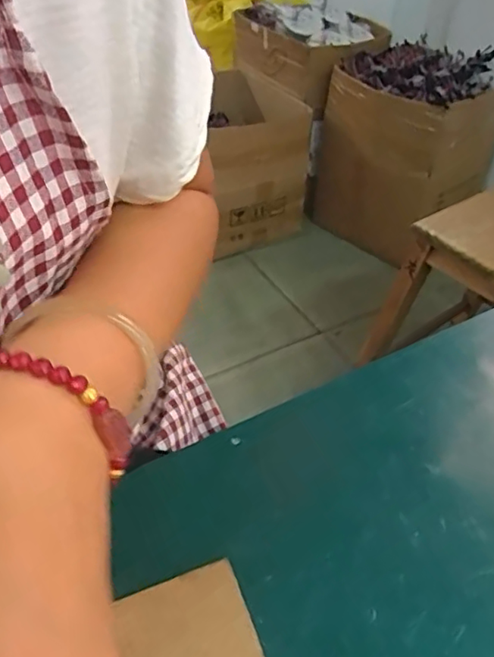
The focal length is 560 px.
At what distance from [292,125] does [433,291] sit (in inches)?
24.54

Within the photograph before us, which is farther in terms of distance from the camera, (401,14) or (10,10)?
(401,14)

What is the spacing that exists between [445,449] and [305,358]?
1065 millimetres

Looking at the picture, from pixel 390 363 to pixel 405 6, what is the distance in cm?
165.1

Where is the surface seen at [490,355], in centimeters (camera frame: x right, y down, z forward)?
(15.7, 1.7, 35.3)

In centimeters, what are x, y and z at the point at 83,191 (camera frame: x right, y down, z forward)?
(-6.6, -5.7, 23.4)

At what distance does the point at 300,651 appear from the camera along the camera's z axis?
0.226 meters

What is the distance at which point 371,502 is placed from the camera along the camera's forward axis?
0.275 meters

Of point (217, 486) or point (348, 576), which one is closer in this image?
point (348, 576)

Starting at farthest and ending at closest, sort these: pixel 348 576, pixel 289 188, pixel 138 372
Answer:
pixel 289 188 → pixel 348 576 → pixel 138 372

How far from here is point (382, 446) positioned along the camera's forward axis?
29.9 cm

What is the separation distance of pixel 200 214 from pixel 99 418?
0.178 meters

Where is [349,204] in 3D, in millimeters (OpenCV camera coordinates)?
(301, -363, 1611)

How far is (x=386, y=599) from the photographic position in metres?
0.244

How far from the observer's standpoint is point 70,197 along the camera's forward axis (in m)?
0.231

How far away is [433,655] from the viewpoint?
0.750ft

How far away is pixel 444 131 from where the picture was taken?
133.4 cm

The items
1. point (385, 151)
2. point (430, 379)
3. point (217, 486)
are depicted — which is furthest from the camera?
point (385, 151)

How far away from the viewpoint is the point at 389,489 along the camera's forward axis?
0.281 meters

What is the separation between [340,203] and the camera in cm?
166.0

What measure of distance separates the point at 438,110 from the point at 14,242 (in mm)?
1302

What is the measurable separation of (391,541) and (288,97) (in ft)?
4.906
